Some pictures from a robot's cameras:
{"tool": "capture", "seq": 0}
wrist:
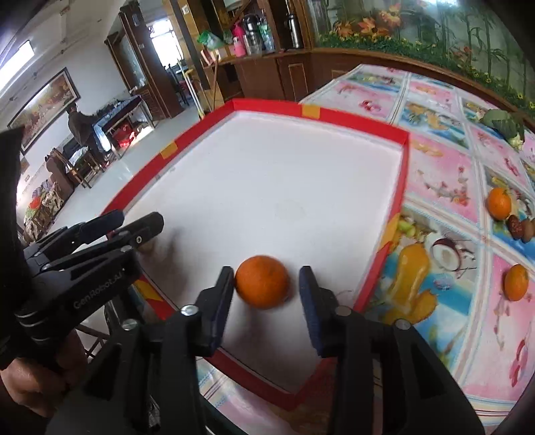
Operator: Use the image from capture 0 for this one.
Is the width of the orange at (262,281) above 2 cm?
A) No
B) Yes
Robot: B) Yes
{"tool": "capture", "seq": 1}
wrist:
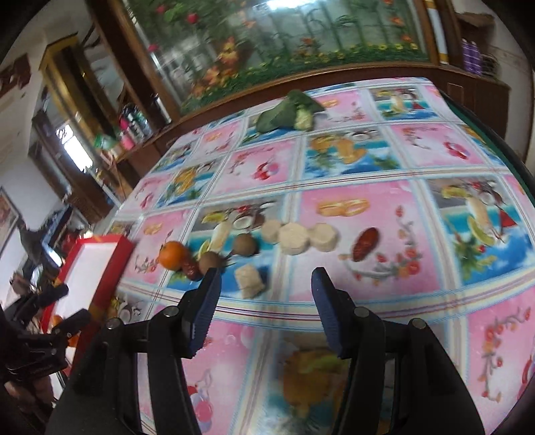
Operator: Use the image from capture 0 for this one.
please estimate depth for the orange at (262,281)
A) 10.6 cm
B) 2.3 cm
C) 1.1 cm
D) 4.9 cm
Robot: A) 10.6 cm
